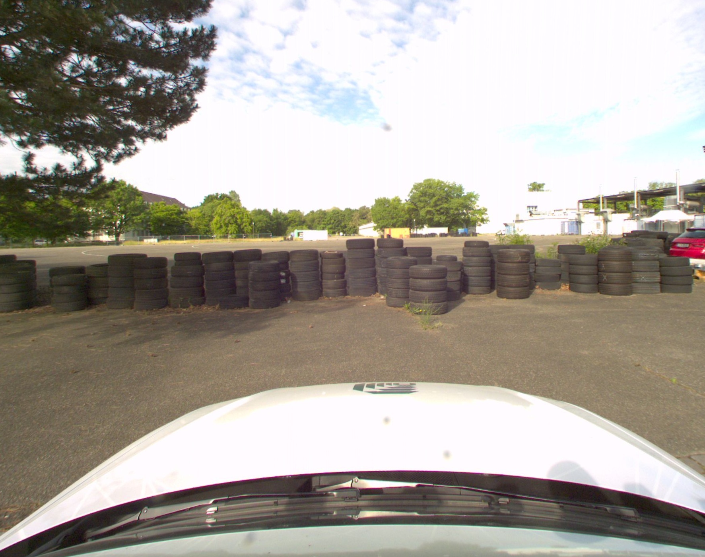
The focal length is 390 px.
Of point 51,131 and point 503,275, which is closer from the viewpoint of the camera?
point 51,131

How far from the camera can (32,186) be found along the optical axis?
1098cm

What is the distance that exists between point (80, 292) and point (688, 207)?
226ft

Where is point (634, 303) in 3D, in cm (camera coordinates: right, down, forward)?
(547, 49, 718)

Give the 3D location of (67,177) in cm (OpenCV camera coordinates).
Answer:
(-823, -295, 1161)

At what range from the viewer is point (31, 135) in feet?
18.7

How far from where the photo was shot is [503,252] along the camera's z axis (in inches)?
316

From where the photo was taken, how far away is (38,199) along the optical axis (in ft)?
34.3

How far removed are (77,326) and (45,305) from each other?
10.2 feet

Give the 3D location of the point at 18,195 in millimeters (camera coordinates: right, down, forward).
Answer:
(-9370, -2353, 11408)

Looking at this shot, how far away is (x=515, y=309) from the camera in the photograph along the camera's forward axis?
6.98 meters

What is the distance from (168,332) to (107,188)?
24.0 ft

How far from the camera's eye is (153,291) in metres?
8.59

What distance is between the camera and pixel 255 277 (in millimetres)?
7960

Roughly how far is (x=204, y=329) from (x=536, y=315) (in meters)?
5.46

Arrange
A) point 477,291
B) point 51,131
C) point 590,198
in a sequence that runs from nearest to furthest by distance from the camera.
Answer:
point 51,131
point 477,291
point 590,198

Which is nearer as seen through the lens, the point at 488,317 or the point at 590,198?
the point at 488,317

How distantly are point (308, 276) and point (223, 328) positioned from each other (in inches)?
102

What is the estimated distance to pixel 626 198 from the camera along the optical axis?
2571 inches

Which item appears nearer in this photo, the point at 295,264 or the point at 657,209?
the point at 295,264

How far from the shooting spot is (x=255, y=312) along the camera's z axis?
776 cm

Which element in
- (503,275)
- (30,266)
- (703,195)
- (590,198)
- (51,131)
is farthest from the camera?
(590,198)

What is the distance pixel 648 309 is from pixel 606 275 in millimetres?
1794
